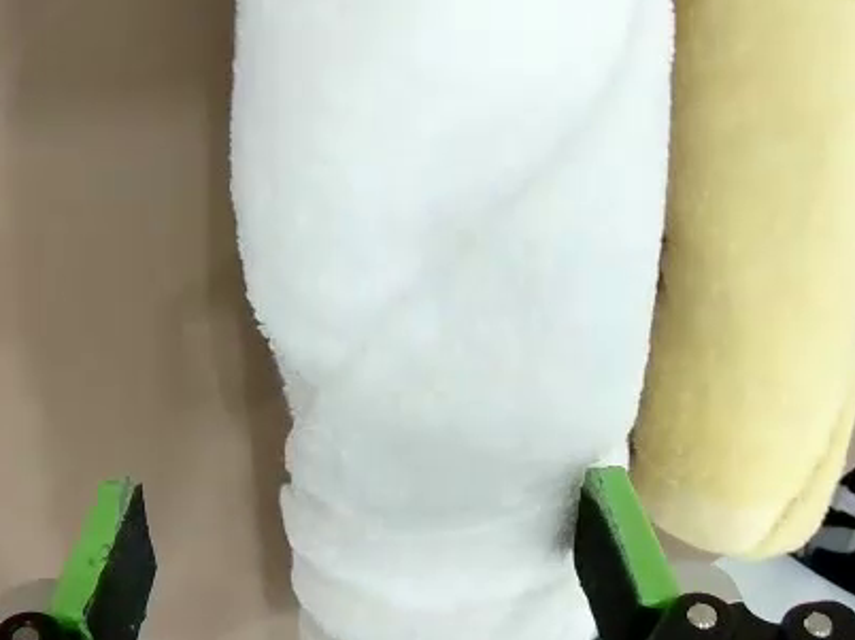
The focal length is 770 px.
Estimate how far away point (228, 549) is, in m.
0.196
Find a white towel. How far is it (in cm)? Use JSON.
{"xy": [449, 247], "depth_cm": 12.7}
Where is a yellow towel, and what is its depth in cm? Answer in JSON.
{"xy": [768, 228], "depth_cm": 19.6}
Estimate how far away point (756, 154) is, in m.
0.192
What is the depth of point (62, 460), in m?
0.168
